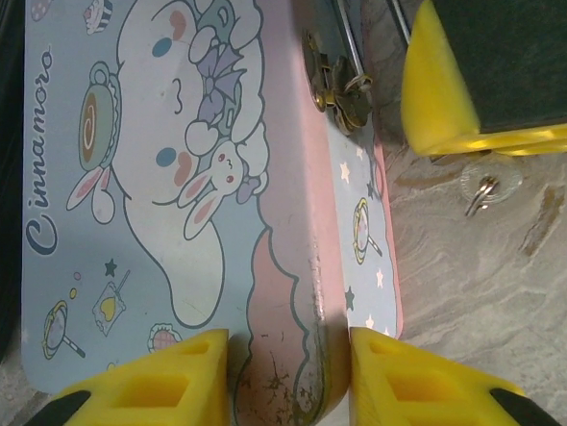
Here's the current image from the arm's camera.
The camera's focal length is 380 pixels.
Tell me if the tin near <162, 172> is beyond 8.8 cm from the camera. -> Yes
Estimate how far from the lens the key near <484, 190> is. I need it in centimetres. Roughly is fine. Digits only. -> 13
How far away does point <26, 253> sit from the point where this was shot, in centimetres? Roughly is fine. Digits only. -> 15
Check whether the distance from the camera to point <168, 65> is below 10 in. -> Yes
